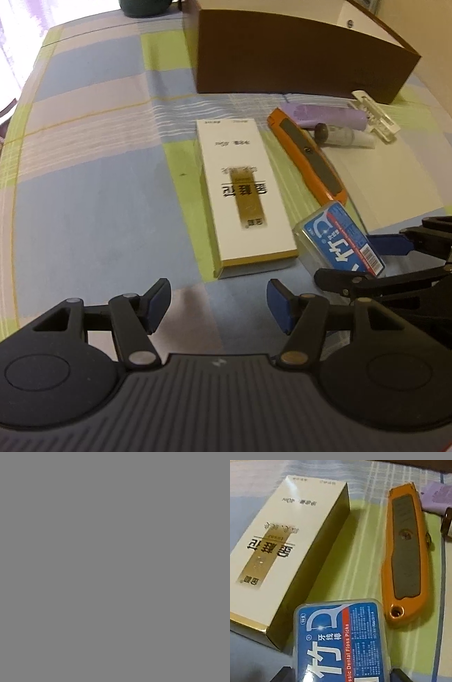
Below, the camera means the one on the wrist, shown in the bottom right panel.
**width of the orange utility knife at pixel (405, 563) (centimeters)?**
3.3 centimeters

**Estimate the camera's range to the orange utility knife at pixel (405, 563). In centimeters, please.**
19.4 centimeters

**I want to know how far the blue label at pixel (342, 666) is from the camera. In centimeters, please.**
13.4 centimeters

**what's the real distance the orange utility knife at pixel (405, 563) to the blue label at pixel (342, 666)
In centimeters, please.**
9.7 centimeters

